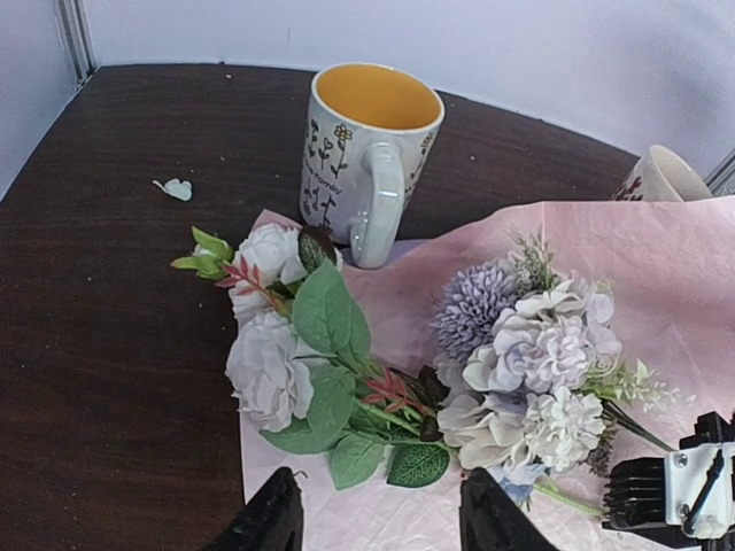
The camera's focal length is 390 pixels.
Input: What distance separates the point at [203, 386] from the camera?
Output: 22.6 centimetres
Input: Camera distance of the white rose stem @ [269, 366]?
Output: 19.3 centimetres
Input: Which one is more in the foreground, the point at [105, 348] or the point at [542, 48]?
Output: the point at [105, 348]
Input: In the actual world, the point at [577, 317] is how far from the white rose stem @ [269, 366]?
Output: 16.0 centimetres
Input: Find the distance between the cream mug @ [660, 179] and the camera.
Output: 24.2 centimetres
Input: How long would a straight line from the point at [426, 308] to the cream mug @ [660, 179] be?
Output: 21.8 centimetres
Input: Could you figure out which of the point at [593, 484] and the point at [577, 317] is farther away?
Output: the point at [593, 484]
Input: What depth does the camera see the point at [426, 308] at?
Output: 28.5 centimetres
